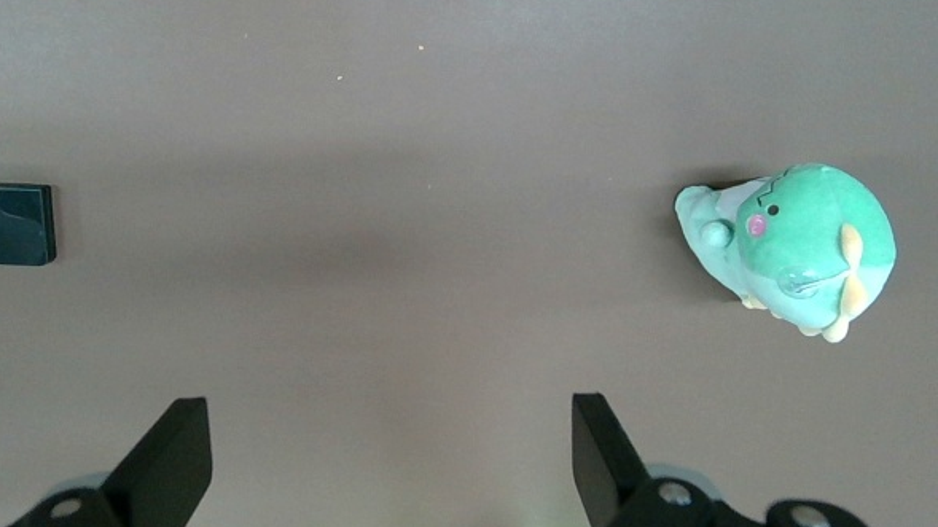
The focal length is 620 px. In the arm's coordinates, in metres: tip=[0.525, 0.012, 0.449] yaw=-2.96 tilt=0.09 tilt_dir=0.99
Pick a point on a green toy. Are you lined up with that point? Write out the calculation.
Green toy: pixel (798, 239)
Going straight down, the gripper lands at: (446, 159)
Gap right in the image ≈ 0.258 m
Gap up in the image ≈ -0.035 m
Image right, in the arm's axes = (cos(yaw), sin(yaw)) = (cos(-2.96), sin(-2.96)) = (-0.984, -0.181)
Image up, in the arm's axes = (-sin(yaw), cos(yaw)) = (0.181, -0.984)
Move = gap right * image right + gap up * image up = 0.258 * (-0.984, -0.181) + (-0.035) * (0.181, -0.984) = (-0.260, -0.012) m
New position = tip + move = (0.525, 0.012) + (-0.260, -0.012) = (0.265, 0.000) m
Distance to move = sqrt((-0.260)^2 + (-0.012)^2) = 0.260 m
Lined up (within 0.02 m)? 0.260 >= 0.02, so no
